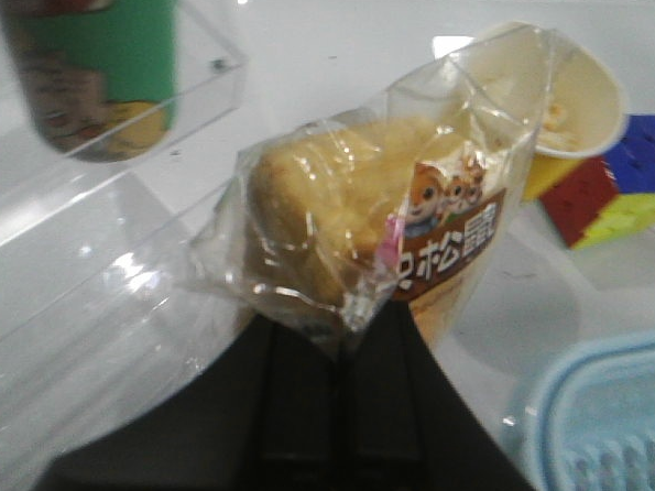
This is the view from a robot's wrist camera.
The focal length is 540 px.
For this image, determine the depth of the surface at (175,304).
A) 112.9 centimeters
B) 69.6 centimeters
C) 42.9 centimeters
C

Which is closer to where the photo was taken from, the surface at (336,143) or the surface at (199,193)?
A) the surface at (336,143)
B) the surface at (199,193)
A

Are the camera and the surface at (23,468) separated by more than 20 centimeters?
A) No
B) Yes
B

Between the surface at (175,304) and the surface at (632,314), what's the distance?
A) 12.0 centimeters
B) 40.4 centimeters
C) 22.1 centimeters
B

